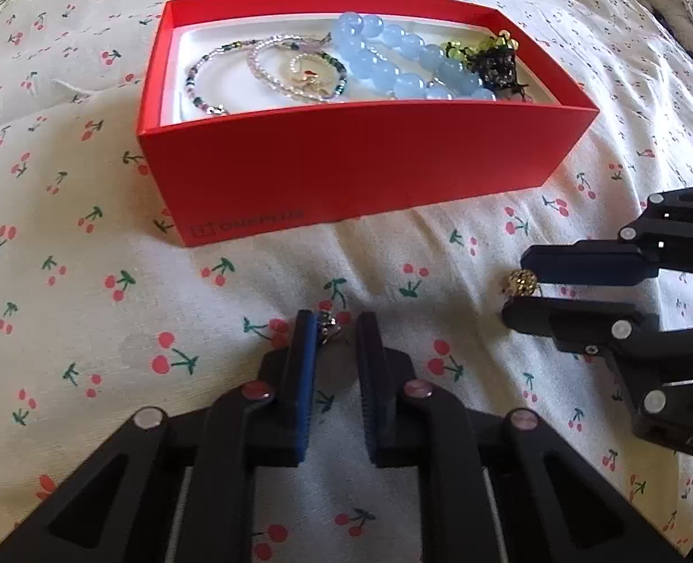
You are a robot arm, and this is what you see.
Could you estimate how far the cherry-print bedspread at (65, 276) is from the camera?
9.6 cm
Could you estimate how far the red box at (350, 174) is from the camera?
10.9 cm
Could you estimate how far the small earring at (328, 320) is from the camera?
11.8 cm
Could you estimate how far the point at (557, 390) is from the camera?
12.2 cm
Could you estimate how far the point at (409, 202) is from the camera?
13.6 cm
Could you estimate how far the point at (81, 135) is from the camera?
12.0 cm
Say how far the small earring at (328, 320) is from the red box at (350, 174).
4.9 cm
the point at (318, 145) or the point at (321, 44) nearer to camera
the point at (318, 145)
